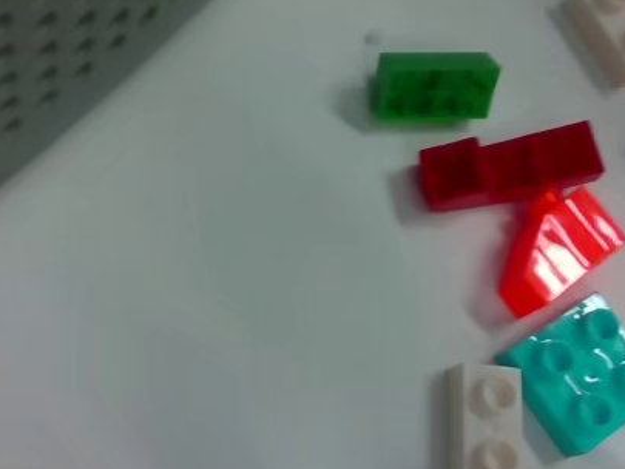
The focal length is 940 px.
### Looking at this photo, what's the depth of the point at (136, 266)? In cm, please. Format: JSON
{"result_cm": 23.5}

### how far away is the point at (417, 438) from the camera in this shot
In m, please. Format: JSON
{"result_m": 0.240}

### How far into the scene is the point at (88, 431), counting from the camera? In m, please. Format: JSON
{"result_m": 0.219}

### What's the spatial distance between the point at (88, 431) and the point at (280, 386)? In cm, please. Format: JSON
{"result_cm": 4.9}

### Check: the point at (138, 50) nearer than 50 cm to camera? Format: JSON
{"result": true}

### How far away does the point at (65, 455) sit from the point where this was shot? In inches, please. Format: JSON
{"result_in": 8.5}

